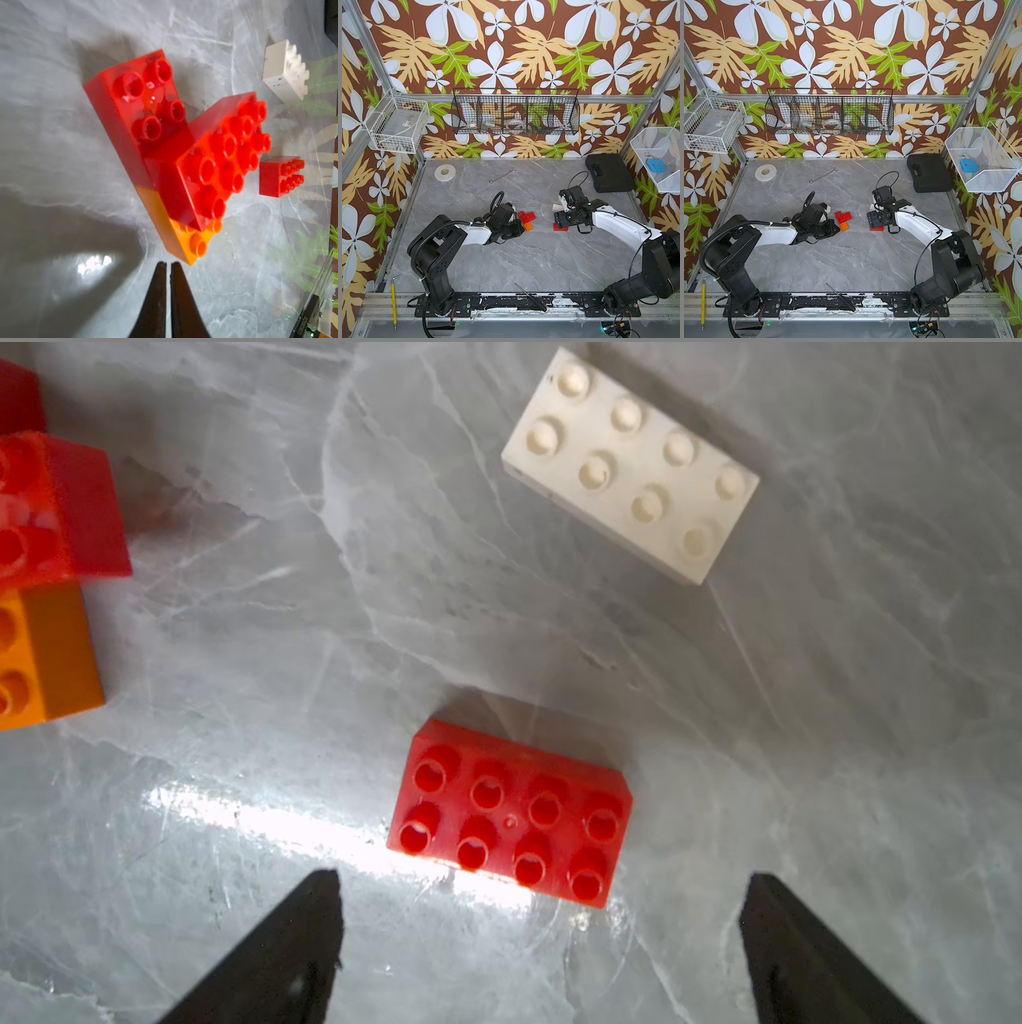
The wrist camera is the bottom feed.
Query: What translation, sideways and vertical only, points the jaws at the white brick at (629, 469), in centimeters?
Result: right 2.2, then up 6.0
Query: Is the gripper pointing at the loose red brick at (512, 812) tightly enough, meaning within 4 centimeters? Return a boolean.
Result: True
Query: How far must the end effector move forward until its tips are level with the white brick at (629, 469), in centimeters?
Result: 7.4
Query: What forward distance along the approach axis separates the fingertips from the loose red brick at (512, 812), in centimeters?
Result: 4.0
